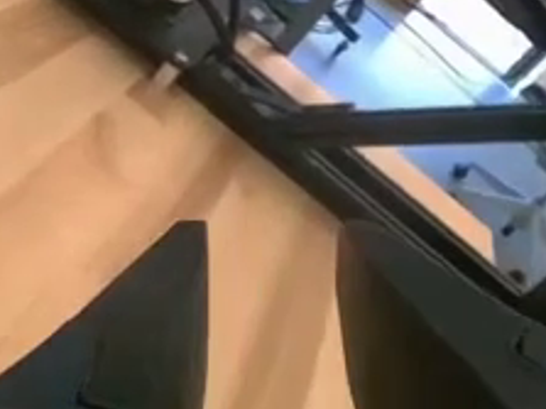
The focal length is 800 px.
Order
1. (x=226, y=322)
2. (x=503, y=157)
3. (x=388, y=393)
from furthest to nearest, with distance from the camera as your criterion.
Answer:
(x=503, y=157) > (x=226, y=322) > (x=388, y=393)

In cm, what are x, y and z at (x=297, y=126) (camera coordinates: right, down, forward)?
(1.6, -5.4, 54.6)

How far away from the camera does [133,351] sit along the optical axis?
0.069 metres

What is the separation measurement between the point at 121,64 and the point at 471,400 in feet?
1.533

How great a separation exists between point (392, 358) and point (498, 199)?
3187 mm

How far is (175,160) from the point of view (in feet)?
1.557

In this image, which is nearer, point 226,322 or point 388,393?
point 388,393

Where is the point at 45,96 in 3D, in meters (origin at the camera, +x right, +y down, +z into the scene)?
(-0.127, -0.060, 0.430)

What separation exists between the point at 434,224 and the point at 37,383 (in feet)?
1.855

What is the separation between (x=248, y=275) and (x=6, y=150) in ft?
0.485

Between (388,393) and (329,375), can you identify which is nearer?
(388,393)

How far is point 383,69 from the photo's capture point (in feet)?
11.426

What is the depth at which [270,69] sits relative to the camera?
0.665 m

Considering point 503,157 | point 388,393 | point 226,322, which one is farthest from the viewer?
point 503,157

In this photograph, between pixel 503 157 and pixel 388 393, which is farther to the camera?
pixel 503 157

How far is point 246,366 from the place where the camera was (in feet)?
1.281

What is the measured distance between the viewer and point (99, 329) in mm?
72

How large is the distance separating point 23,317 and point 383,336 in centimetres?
25.8

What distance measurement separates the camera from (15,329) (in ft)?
1.023

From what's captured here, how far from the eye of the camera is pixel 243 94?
54.0 centimetres

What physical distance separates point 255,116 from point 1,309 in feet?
0.883

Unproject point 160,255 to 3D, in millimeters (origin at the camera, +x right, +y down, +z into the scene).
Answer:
(-13, 6, 92)

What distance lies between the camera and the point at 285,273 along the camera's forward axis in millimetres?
471
